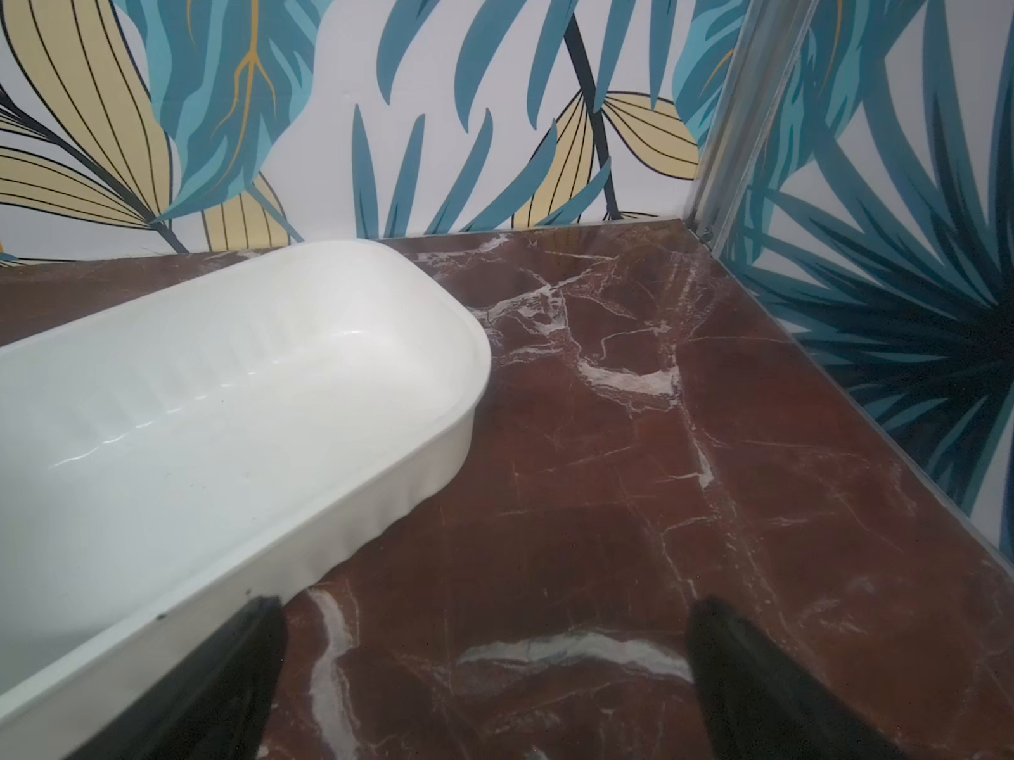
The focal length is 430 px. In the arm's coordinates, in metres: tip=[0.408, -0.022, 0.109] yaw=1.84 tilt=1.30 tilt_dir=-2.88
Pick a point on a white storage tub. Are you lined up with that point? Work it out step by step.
White storage tub: pixel (145, 468)
Spot straight below the gripper: (484, 723)
Offset right in the image ≈ -0.187 m
Offset up in the image ≈ 0.104 m
Image right, in the arm's axes = (cos(yaw), sin(yaw)) = (cos(1.84), sin(1.84)) = (-0.266, 0.964)
Image up, in the arm's axes = (-sin(yaw), cos(yaw)) = (-0.964, -0.266)
Move = offset right × image right + offset up × image up = -0.187 × (-0.266, 0.964) + 0.104 × (-0.964, -0.266) = (-0.051, -0.208) m
Goal = tip + move = (0.408, -0.022) + (-0.051, -0.208) = (0.357, -0.230) m
Length of the move = √((-0.051)² + (-0.208)²) = 0.214 m
Lined up (within 0.02 m)? 0.214 ≥ 0.02, so no
